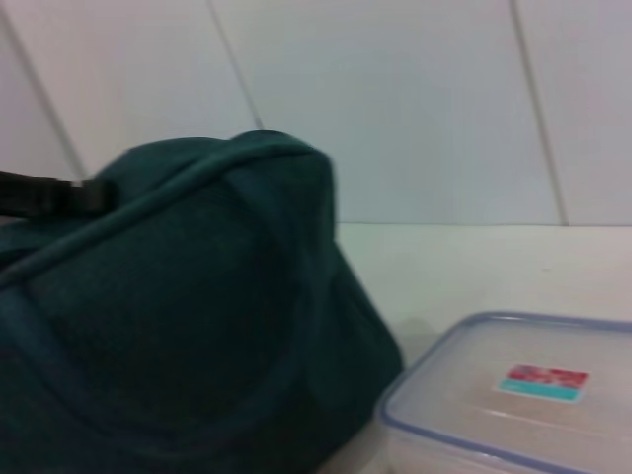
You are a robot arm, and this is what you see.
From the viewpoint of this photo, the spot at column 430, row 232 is 627 mm away.
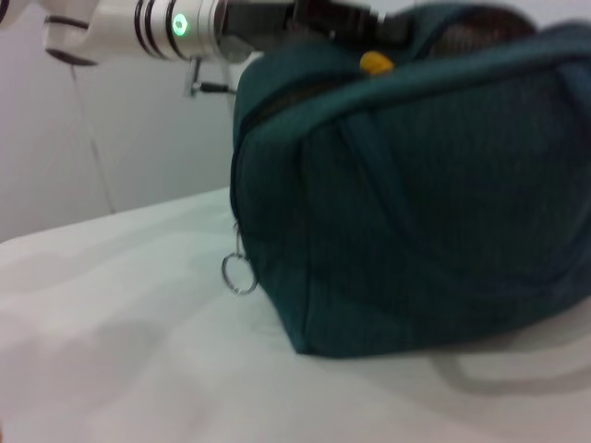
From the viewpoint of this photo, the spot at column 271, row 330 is 429 mm away.
